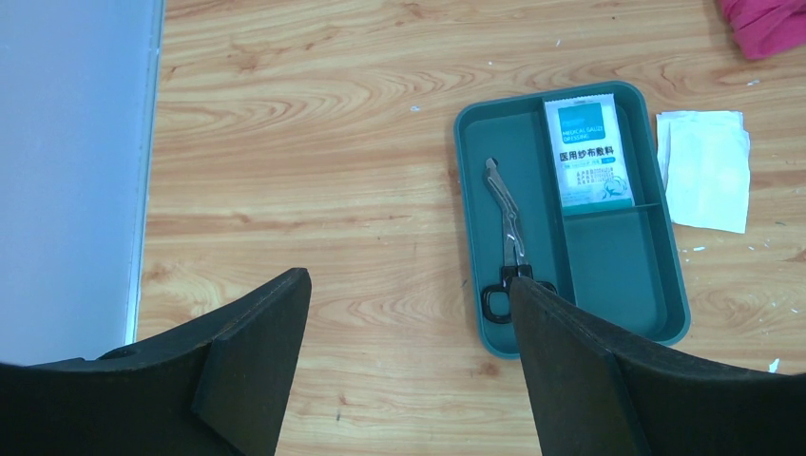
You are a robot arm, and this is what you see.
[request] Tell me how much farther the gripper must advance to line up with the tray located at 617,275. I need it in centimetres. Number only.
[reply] 11.1
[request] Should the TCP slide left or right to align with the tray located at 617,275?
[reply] right
